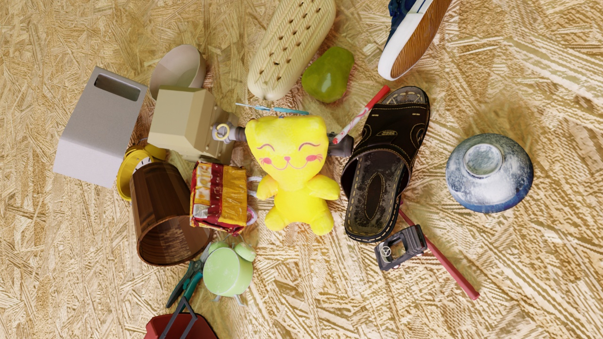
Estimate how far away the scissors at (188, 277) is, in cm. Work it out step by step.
Edge pixels: (211, 242), (166, 307)
Real span across the view ≈ 14.5 cm
Apparent span = sqrt((211 - 166)^2 + (307 - 242)^2) = 79 px
Focal length ≈ 430 px
Distance from the camera = focal length * real span / apparent span = 430 * 14.5 / 79 = 78.9 cm
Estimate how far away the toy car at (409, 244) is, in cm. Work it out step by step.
Edge pixels: (376, 260), (424, 235)
Real span across the view ≈ 7.4 cm
Apparent span = sqrt((424 - 376)^2 + (260 - 235)^2) = 54 px
Distance from the camera = focal length * real span / apparent span = 430 * 7.4 / 54 = 58.9 cm
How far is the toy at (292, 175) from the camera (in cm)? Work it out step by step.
Edge pixels: (295, 115), (317, 235)
Real span across the view ≈ 18.8 cm
Apparent span = sqrt((317 - 295)^2 + (235 - 115)^2) = 122 px
Distance from the camera = focal length * real span / apparent span = 430 * 18.8 / 122 = 66.3 cm
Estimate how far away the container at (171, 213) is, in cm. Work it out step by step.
Edge pixels: (165, 161), (165, 266)
Real span across the view ≈ 19.9 cm
Apparent span = 266 - 161 = 105 px
Distance from the camera = focal length * real span / apparent span = 430 * 19.9 / 105 = 81.5 cm
